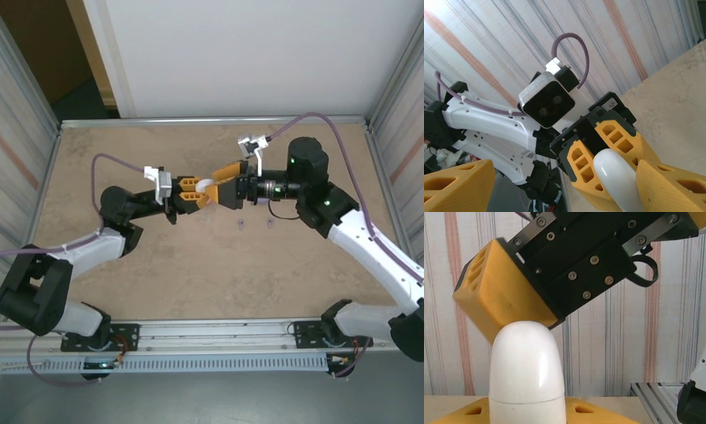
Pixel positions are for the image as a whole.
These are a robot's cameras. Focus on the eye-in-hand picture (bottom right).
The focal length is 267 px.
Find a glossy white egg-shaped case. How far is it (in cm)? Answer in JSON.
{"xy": [527, 397], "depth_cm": 6.4}
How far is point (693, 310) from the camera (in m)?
0.695
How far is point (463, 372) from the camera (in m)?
0.805
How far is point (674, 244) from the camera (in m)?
0.664
